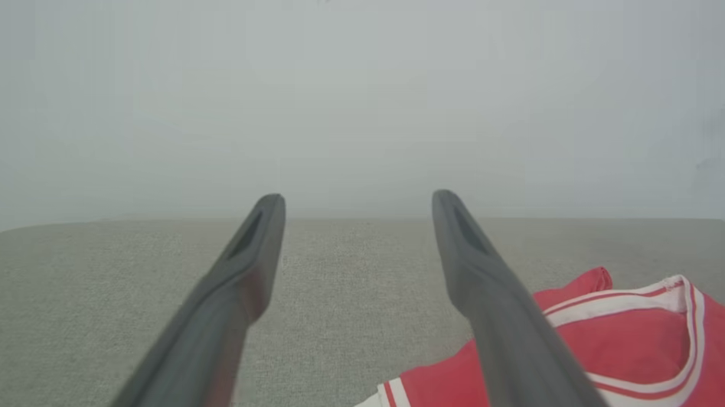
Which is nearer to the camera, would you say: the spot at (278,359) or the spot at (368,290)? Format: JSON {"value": "spot at (278,359)"}
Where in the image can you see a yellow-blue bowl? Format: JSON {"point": null}
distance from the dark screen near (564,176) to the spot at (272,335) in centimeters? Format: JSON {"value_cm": null}
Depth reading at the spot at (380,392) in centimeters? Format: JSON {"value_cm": 25.7}
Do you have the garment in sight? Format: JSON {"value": true}
